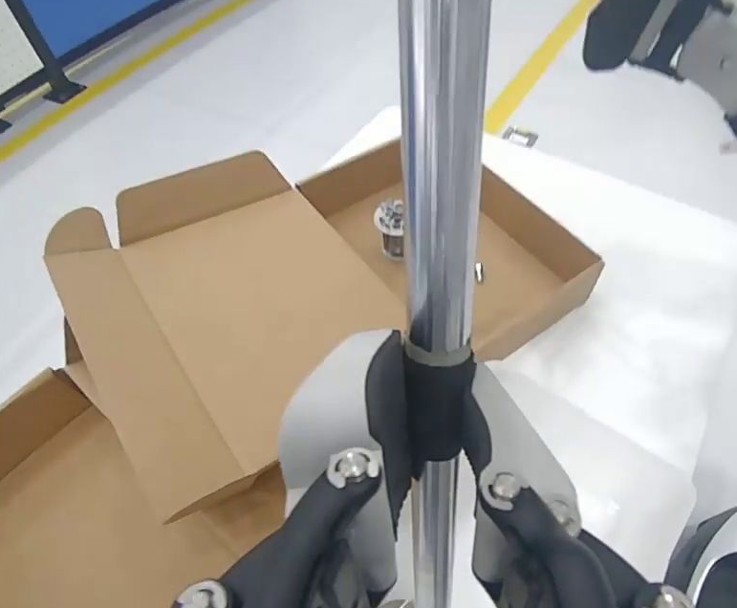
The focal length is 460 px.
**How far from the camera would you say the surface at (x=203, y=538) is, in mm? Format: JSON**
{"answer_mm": 407}

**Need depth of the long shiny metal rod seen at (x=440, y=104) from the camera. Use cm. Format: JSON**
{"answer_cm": 9.0}

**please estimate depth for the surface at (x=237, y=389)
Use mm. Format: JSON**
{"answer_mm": 402}

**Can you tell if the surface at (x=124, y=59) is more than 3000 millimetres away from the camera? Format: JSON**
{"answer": false}

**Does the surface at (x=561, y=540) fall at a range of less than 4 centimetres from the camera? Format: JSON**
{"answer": false}

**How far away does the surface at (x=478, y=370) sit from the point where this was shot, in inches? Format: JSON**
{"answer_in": 4.8}

